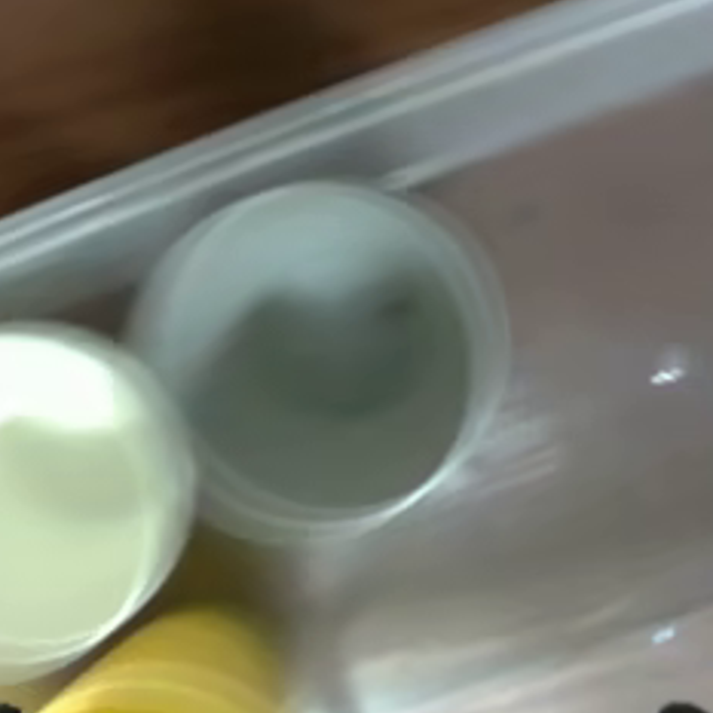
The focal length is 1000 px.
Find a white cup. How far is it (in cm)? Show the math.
Position in the image: (319, 316)
Edges: (263, 195), (396, 511)
Apparent size = √((396 − 263)² + (511 − 195)²) = 343 px
Physical size ≈ 7.4 cm
Depth = focal length × physical size / apparent size = 1000 × 7.4 / 343 = 21.6 cm
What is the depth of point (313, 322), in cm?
22.9
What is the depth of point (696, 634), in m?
0.312
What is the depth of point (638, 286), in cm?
30.0
